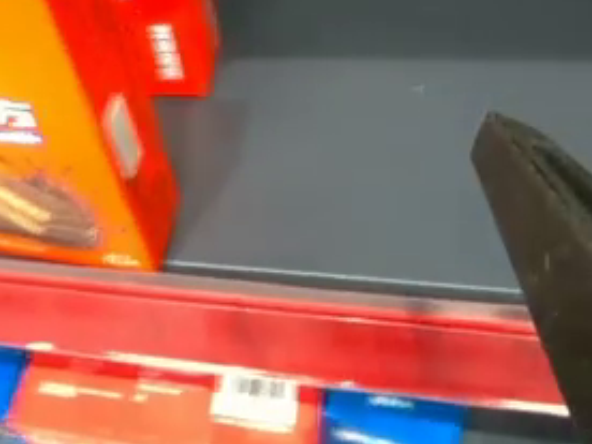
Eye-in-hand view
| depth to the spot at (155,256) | 28.9 centimetres |
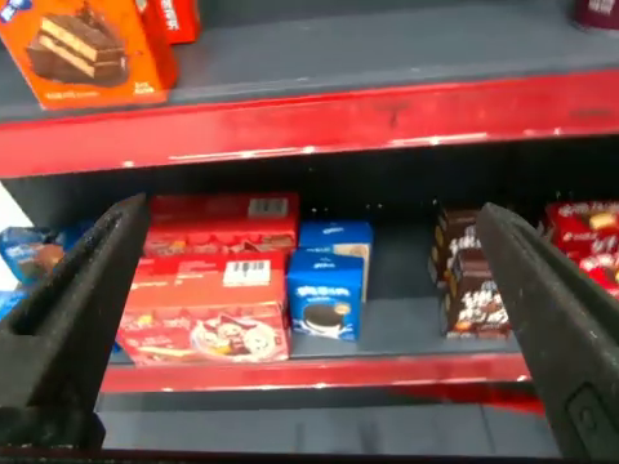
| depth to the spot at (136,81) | 29.2 centimetres |
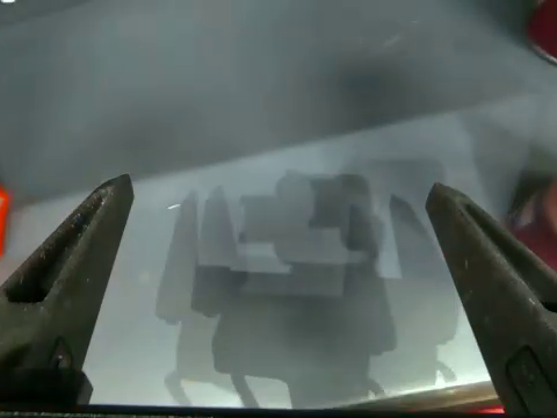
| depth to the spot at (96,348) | 17.5 centimetres |
